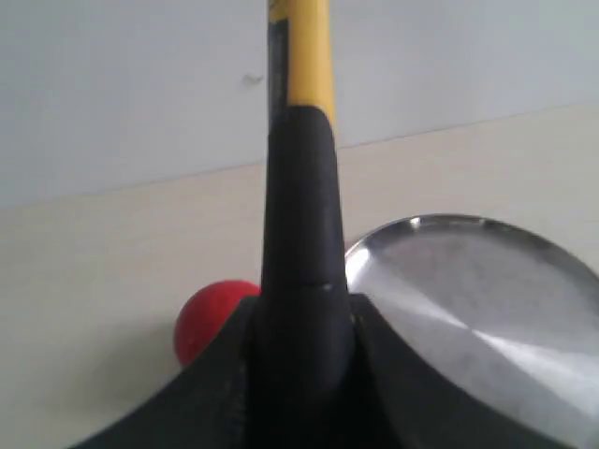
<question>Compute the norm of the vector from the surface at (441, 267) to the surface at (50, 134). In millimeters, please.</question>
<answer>452 millimeters</answer>
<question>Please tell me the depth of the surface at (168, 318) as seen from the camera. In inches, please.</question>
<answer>17 inches</answer>
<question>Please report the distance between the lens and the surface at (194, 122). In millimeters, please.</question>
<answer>553 millimeters</answer>
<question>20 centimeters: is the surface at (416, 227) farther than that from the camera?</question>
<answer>Yes</answer>
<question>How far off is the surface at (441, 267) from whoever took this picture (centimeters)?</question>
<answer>46 centimeters</answer>
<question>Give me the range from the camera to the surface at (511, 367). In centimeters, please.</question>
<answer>38 centimeters</answer>
